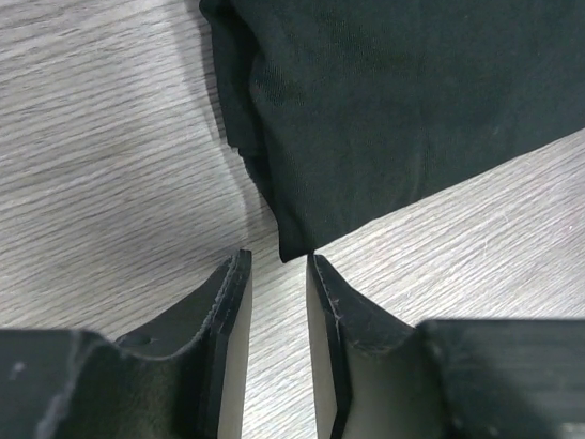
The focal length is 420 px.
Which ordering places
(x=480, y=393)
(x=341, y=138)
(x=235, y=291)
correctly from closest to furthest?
(x=480, y=393)
(x=235, y=291)
(x=341, y=138)

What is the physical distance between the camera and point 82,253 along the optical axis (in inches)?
5.12

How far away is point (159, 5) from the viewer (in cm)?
12.2

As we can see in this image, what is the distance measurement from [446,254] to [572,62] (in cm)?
10.2

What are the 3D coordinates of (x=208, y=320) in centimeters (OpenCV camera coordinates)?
(-1.7, 2.0, 8.5)

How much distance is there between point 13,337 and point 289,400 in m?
0.163

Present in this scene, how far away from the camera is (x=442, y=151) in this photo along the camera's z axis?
0.170 metres

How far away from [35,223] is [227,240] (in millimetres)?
60

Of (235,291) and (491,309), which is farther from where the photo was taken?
(491,309)

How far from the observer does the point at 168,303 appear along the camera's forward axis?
146mm

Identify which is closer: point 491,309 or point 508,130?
point 508,130

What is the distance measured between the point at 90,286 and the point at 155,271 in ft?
0.067

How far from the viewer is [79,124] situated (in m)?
0.121

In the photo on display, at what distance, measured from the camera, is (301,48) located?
135 millimetres

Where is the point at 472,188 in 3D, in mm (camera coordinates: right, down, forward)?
(84, -14, 197)

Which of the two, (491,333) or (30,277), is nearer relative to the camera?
(491,333)

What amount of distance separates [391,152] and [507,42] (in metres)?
0.070

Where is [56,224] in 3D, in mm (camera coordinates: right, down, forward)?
(-71, 1, 125)

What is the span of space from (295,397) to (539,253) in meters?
0.156

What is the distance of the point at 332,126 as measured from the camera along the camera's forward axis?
148mm

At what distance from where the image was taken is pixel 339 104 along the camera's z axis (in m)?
0.147

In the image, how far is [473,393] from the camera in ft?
0.104

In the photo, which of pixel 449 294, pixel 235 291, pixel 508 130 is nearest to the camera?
pixel 235 291
